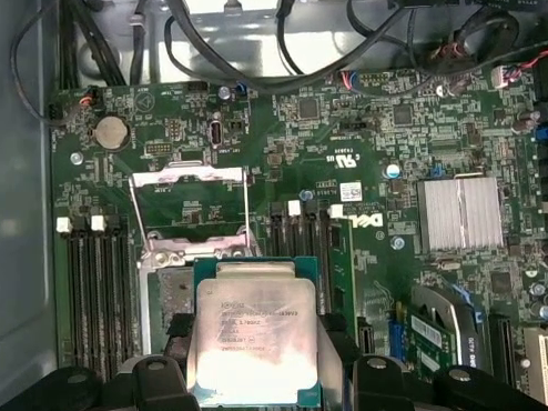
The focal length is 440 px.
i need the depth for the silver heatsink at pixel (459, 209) 258 mm
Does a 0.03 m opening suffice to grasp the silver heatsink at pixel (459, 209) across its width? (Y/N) N
